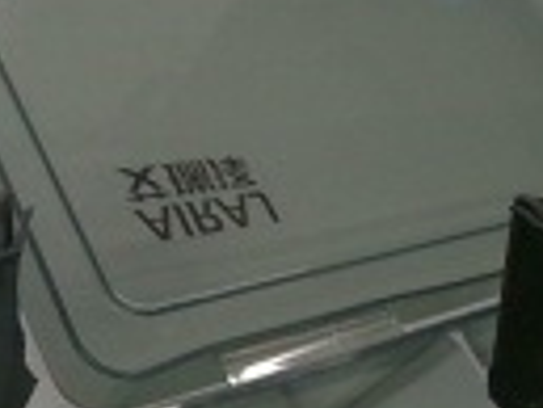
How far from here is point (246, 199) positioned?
175 millimetres

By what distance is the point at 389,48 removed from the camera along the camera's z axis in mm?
229

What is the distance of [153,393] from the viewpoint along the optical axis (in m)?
0.124

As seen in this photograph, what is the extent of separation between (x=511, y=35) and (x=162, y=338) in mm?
157

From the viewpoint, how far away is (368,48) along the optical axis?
0.225 m

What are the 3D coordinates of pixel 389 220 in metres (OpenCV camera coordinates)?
(0.023, 0.004, 0.189)

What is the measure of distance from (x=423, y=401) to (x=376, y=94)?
0.094m

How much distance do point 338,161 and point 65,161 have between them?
0.200 ft

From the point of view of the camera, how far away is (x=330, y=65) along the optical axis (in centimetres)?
21.4

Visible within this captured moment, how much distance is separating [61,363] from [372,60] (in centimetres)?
12.8

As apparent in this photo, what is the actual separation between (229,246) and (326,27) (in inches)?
3.09

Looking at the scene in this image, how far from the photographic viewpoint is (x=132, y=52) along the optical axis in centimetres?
18.7

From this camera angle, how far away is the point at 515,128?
0.230m

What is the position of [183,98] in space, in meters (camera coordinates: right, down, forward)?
(-0.018, -0.021, 0.186)

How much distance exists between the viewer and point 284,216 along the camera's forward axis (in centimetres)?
17.7

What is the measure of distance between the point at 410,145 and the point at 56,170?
8.5cm

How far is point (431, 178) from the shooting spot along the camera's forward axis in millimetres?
204

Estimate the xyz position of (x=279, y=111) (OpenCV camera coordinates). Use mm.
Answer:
(1, -19, 197)
